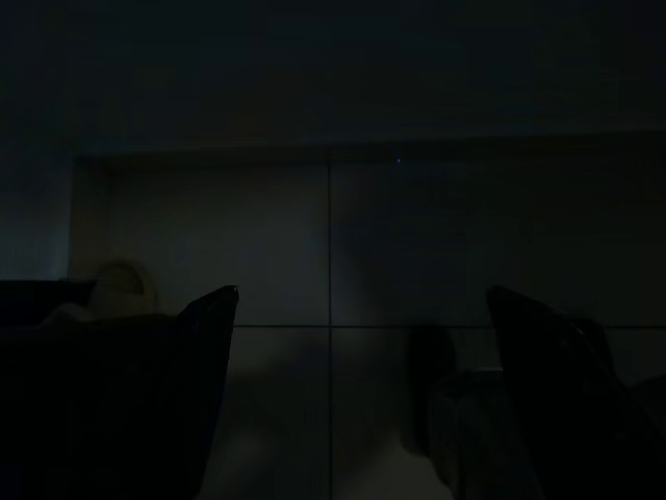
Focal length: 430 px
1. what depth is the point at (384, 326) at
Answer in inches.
It's 25.1 inches away.
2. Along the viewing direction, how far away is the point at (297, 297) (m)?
0.662 meters from the camera.
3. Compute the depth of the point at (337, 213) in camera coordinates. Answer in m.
Maybe 0.675 meters.
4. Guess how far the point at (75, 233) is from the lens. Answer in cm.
65.3 centimeters from the camera.
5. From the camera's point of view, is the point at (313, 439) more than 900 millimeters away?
No.
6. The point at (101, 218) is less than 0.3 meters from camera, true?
No.
